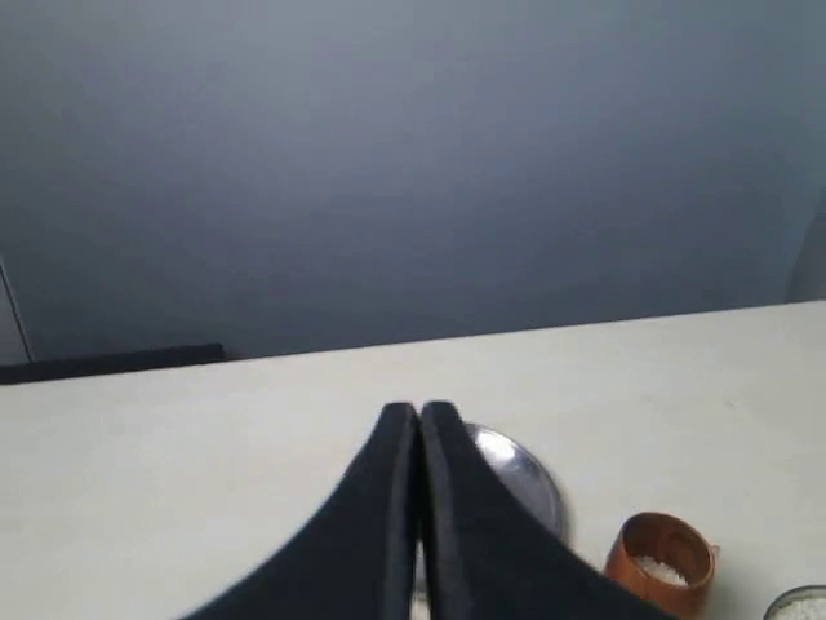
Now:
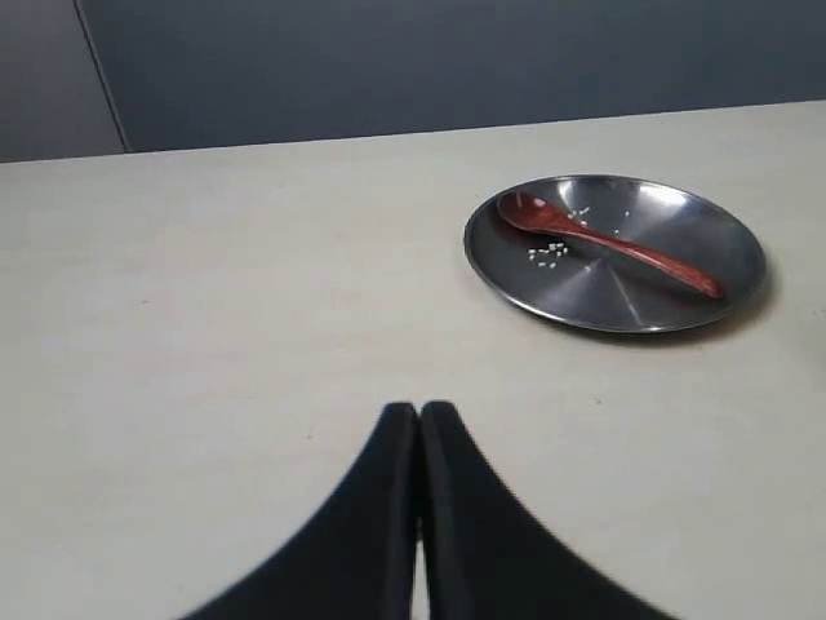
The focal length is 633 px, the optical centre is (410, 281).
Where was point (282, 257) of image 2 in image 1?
[179, 514]
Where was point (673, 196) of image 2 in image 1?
[502, 447]
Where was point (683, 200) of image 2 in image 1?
[509, 451]
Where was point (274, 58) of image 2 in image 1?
[173, 252]
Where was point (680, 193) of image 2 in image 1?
[508, 441]
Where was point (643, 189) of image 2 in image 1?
[480, 436]
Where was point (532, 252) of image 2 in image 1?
hidden
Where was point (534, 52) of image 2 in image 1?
[407, 248]
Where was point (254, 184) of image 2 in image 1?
[154, 420]
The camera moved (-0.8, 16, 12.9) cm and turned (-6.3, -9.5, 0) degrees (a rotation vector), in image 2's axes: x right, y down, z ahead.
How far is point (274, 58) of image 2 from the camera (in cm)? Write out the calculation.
Match in image 1: (173, 252)
Lens distortion: small
With the camera's turn undone = (173, 252) rotated by (6.3, 9.5, 0) degrees = (285, 184)
Disparity in y = 184 − 58 = 126 px
Pixels from centre = 184 − 281 = -97 px
Depth = (focal length × move down − pixels from centre × move ahead) ÷ disparity = (633 × 16 − (-97) × 12.9) ÷ 126 = (10128 − (-1251.3)) ÷ 126 = 11379.3 ÷ 126 = 90.3 cm
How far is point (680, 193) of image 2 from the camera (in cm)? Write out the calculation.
Match in image 1: (508, 441)
Lens distortion: small
With the camera's turn undone = (508, 441) rotated by (6.3, 9.5, 0) degrees = (616, 373)
Disparity in y = 373 − 193 = 180 px
Pixels from centre = 373 − 281 = 92 px
Depth = (focal length × move down − pixels from centre × move ahead) ÷ disparity = (633 × 16 − 92 × 12.9) ÷ 180 = (10128 − 1186.8) ÷ 180 = 8941.2 ÷ 180 = 49.7 cm
